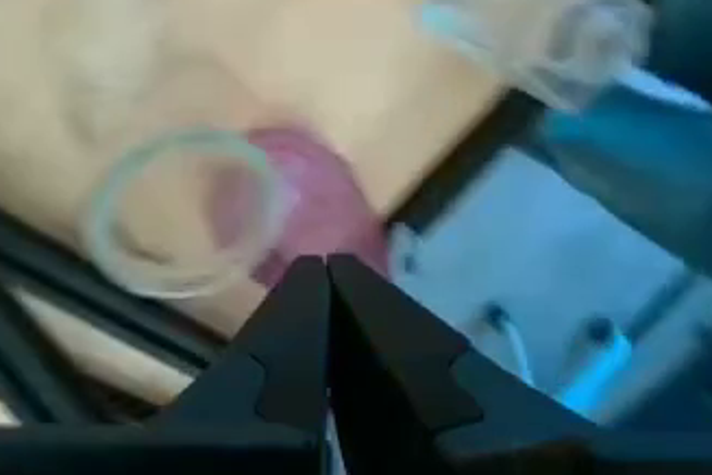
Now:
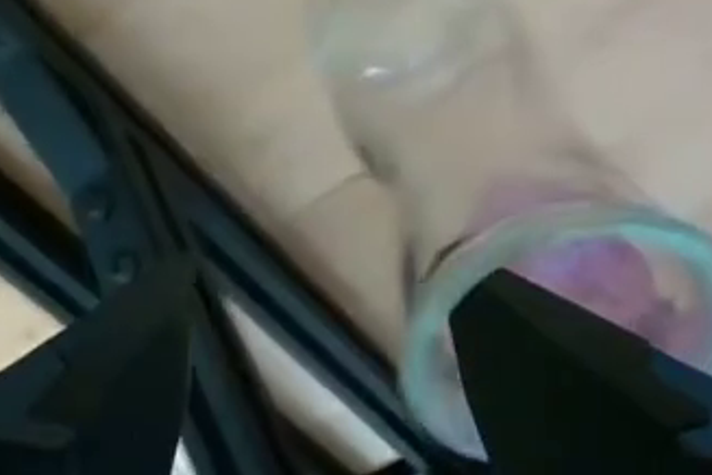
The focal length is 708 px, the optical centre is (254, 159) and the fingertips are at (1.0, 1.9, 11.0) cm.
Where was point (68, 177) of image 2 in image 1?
out of view
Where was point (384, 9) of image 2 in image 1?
[95, 40]
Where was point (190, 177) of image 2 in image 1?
out of view
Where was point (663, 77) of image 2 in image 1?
[304, 46]
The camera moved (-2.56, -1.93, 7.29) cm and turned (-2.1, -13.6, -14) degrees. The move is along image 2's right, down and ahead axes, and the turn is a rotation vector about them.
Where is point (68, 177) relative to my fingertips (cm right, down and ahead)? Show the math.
Same point in image 1: out of view, so can't triangulate
Depth ≈ 19.8 cm
Right of the camera = (x − centre x) × depth ÷ focal length = (68 − 254) × 19.8 ÷ 708 = -5.2 cm
Down from the camera = (y − centre y) × depth ÷ focal length = (177 − 159) × 19.8 ÷ 708 = 0.5 cm
Offset = (right, down, depth) − fingertips = (-5.2, 0.5, 19.8) − (1.0, 1.9, 11.0) = (-6.2, -1.4, 8.8) cm
Between the fingers? no
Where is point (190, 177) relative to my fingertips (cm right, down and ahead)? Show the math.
Same point in image 1: out of view, so can't triangulate
Depth ≈ 23.6 cm
Right of the camera = (x − centre x) × depth ÷ focal length = (190 − 254) × 23.6 ÷ 708 = -2.1 cm
Down from the camera = (y − centre y) × depth ÷ focal length = (177 − 159) × 23.6 ÷ 708 = 0.6 cm
Offset = (right, down, depth) − fingertips = (-2.1, 0.6, 23.6) − (1.0, 1.9, 11.0) = (-3.1, -1.3, 12.6) cm
Between the fingers? no
